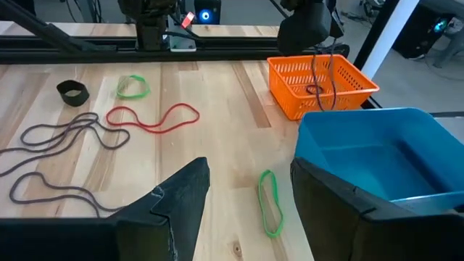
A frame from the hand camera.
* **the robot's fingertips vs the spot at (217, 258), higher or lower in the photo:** higher
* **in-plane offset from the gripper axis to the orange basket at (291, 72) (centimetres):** right by 10, up by 0
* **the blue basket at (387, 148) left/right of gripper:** right
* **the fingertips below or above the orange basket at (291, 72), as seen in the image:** below
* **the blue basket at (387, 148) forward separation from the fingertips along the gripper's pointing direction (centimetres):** 22
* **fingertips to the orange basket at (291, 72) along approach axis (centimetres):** 34
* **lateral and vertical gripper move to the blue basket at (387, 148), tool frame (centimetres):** right by 22, down by 9
